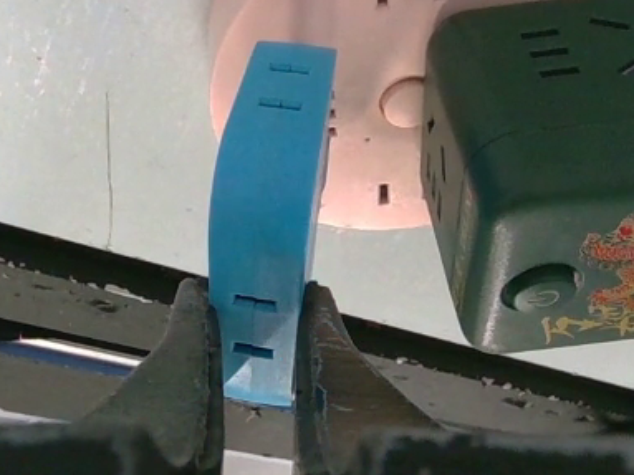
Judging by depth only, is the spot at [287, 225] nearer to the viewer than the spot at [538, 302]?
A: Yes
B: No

A

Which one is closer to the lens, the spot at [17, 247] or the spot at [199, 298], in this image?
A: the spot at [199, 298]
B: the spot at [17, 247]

A

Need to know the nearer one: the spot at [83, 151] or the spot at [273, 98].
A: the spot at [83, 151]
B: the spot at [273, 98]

B

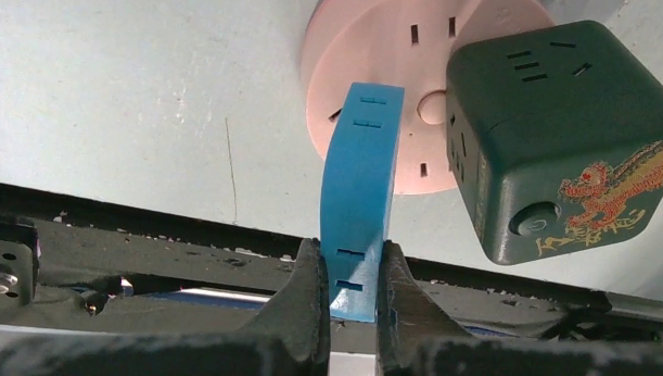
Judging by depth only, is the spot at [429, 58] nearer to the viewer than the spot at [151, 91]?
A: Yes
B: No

A

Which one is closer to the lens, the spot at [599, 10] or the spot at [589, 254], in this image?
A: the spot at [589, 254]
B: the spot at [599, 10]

B

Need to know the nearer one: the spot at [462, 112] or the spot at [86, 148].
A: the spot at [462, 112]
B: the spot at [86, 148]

A

